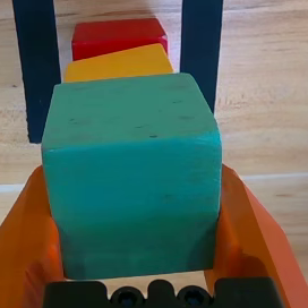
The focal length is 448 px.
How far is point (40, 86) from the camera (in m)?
0.23
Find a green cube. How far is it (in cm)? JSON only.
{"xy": [129, 174], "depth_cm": 10.6}
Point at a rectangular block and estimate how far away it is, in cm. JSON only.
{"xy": [120, 38], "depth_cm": 18.9}
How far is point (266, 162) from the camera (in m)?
0.26
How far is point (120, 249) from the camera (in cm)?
11.7
